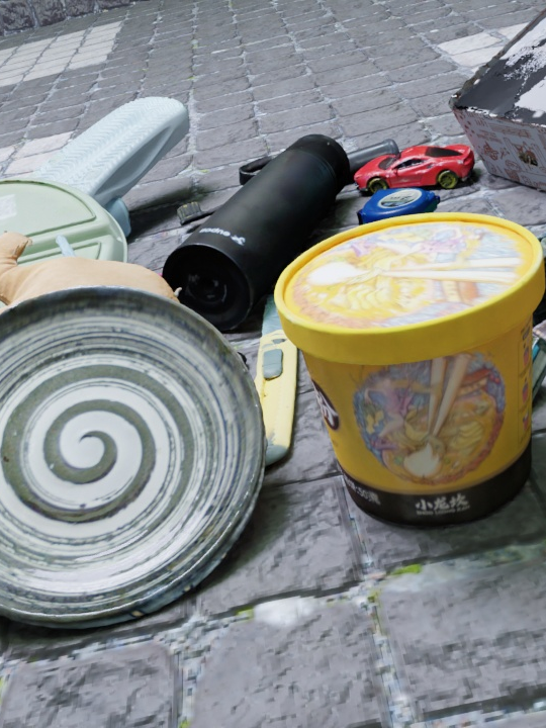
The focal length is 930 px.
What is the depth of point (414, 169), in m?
0.797
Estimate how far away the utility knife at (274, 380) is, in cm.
57.8
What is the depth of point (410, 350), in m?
0.379
